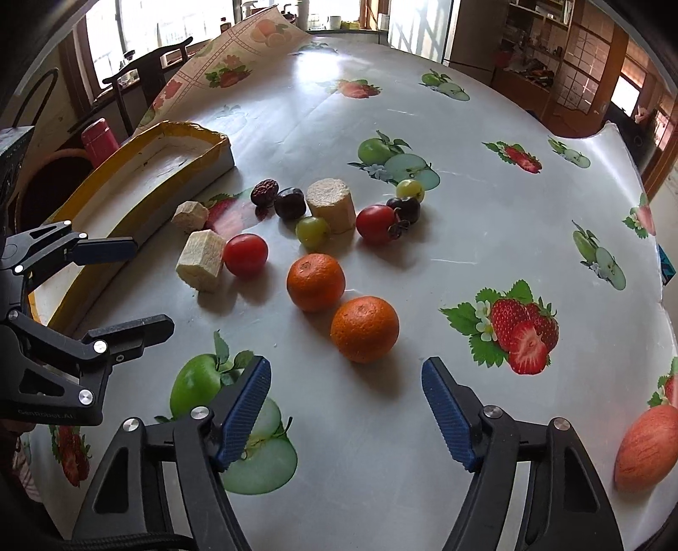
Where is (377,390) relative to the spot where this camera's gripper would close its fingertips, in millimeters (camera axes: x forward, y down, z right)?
(5, 18, 16)

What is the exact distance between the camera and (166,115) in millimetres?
315

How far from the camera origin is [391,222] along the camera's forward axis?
17.3cm

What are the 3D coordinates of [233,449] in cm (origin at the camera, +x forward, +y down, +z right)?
(6.8, 5.1, -3.7)

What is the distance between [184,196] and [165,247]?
0.183 ft

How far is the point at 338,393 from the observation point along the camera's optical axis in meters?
0.134

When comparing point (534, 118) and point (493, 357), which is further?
point (534, 118)

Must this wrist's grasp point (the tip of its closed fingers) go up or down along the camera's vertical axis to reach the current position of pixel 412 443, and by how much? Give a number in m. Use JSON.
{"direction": "down", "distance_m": 0.043}

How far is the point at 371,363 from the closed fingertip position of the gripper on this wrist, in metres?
0.019

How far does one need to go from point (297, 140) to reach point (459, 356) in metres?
0.268

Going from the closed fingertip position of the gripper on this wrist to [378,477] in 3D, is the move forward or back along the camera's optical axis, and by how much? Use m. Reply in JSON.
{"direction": "back", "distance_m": 0.021}

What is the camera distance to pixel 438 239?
0.194m

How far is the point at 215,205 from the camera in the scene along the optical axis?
0.724 ft

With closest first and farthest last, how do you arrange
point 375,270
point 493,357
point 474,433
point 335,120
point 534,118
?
point 474,433
point 493,357
point 375,270
point 335,120
point 534,118

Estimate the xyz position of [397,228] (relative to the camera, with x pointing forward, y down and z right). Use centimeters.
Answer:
(17.4, -4.3, 3.5)

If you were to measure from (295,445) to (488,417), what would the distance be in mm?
96

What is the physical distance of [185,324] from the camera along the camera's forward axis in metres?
0.155

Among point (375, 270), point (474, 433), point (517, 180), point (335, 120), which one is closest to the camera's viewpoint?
point (474, 433)

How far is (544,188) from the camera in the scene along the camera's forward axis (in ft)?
0.769

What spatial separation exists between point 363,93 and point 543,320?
35.7 centimetres

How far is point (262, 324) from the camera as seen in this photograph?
0.156m

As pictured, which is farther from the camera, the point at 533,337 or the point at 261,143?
the point at 261,143

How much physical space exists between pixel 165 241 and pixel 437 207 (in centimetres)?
25.2

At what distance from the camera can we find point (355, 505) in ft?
0.325

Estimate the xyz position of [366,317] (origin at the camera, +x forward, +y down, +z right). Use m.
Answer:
(0.128, 0.013, 0.010)

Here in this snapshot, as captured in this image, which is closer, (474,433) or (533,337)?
(474,433)

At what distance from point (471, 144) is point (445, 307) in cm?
24.3
